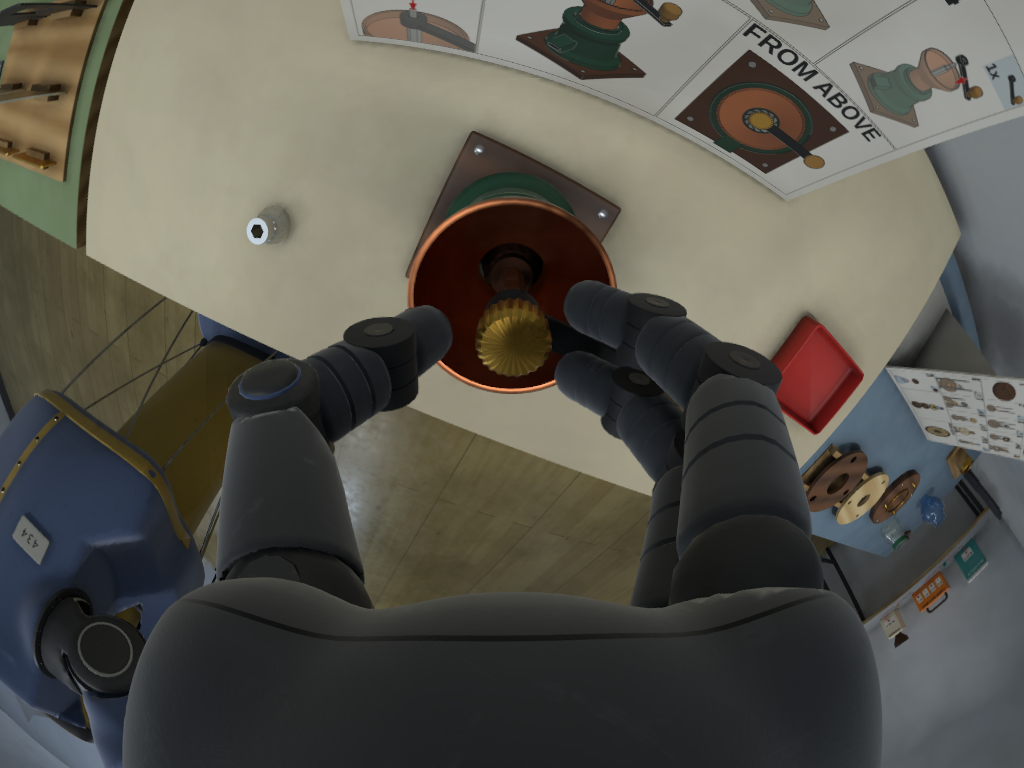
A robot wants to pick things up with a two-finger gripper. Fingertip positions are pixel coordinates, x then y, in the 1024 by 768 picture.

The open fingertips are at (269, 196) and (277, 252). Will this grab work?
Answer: Yes

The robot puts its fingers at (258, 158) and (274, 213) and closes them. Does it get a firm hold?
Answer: No

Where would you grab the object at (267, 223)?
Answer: [[266, 196], [283, 251]]

